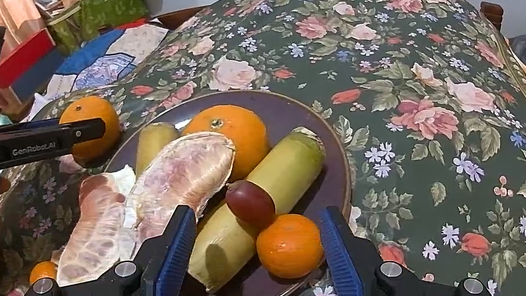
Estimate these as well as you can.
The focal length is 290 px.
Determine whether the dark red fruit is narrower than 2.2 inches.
Yes
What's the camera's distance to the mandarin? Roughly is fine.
Approximately 5 inches
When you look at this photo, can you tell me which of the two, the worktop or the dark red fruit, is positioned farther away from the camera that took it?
The worktop
